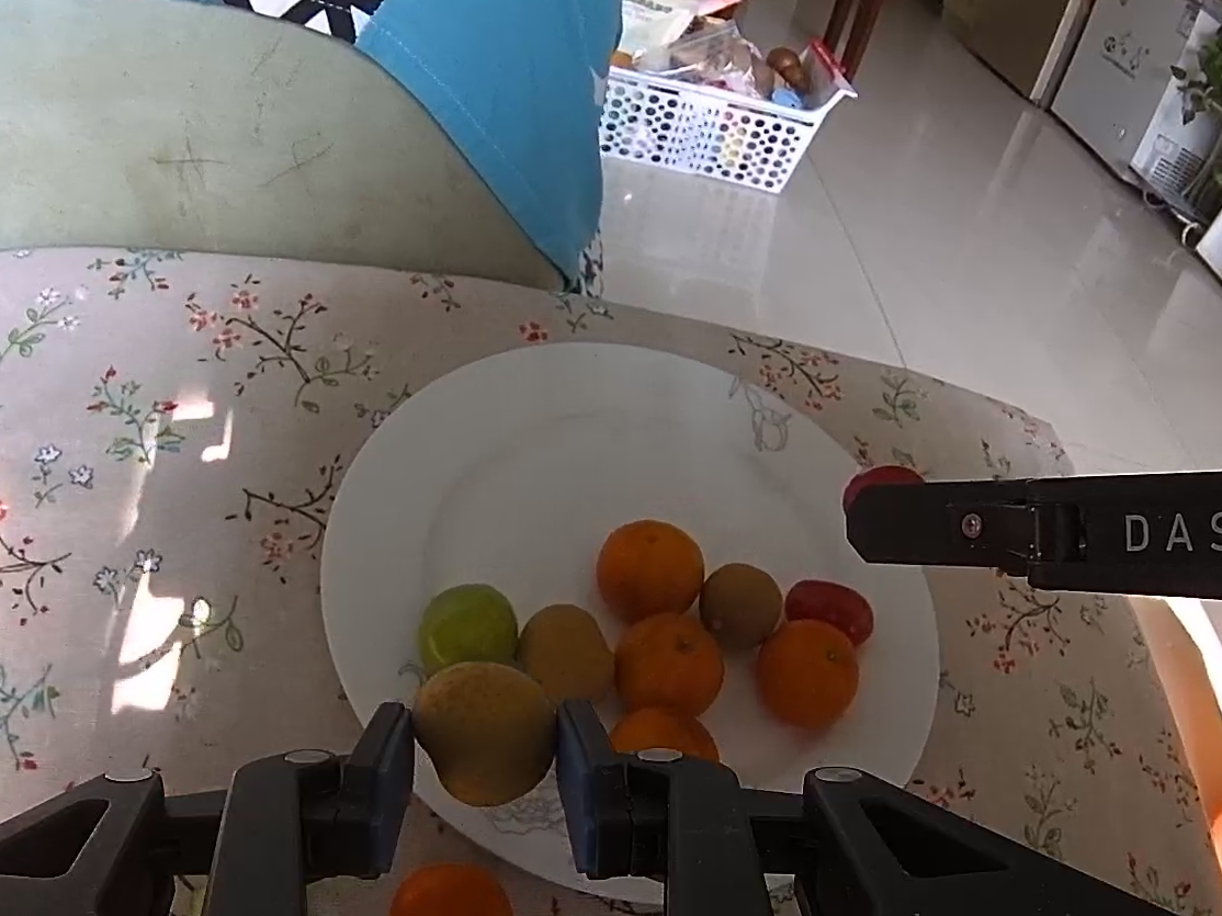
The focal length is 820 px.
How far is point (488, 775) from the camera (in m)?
0.139
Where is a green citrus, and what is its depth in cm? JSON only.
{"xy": [468, 629], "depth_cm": 21.3}
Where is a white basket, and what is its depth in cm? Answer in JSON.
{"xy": [710, 119], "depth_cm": 106.5}
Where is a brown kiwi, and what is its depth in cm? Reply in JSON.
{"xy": [567, 651], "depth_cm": 21.8}
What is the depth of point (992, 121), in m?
1.836
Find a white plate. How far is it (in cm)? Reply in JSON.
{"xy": [600, 426], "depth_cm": 29.6}
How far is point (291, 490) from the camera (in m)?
0.269
